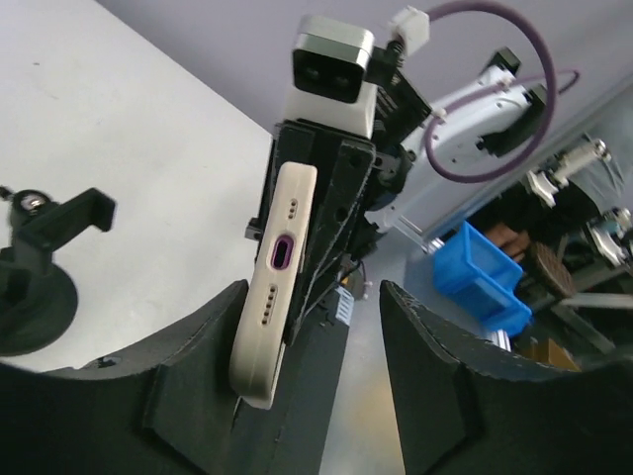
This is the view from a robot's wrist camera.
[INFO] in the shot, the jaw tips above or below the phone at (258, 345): above
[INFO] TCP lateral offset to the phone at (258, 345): left: 1.4 cm
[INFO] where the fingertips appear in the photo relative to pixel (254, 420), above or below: above
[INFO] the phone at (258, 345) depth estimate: 9.9 cm
